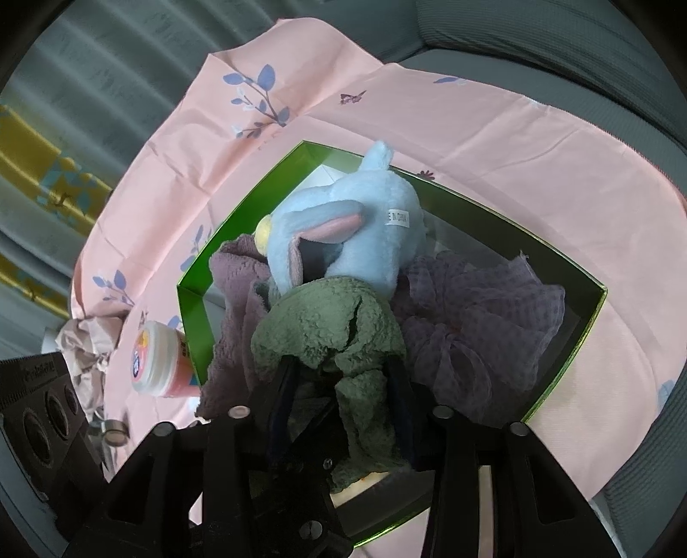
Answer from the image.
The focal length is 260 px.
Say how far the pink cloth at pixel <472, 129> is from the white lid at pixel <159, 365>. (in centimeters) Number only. 39.1
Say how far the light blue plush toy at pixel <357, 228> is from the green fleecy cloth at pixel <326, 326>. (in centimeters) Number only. 4.2
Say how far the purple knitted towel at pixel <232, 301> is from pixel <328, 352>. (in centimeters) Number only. 8.9
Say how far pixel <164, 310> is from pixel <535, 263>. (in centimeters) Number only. 50.7
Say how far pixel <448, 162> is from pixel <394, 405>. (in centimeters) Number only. 24.4
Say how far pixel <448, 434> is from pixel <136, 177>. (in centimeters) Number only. 67.9
